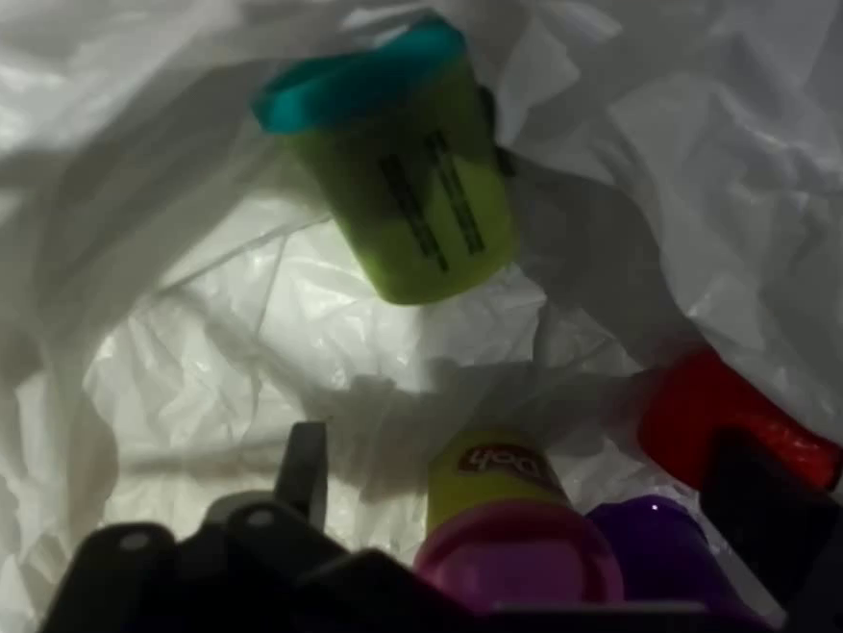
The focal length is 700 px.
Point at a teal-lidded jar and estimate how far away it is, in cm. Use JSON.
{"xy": [421, 191], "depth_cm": 14.4}
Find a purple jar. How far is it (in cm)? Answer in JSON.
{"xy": [661, 548], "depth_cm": 20.2}
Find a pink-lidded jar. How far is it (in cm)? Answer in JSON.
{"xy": [516, 559], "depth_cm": 16.9}
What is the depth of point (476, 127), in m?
0.14
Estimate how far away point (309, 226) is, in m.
0.19
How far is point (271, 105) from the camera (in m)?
0.14
